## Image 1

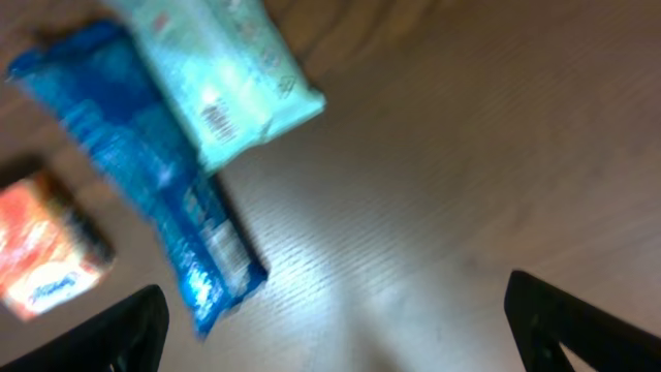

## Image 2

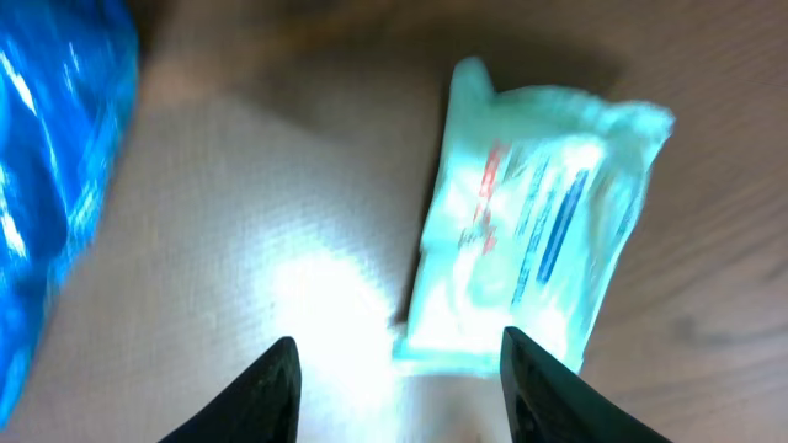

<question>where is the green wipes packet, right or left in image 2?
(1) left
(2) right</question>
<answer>2</answer>
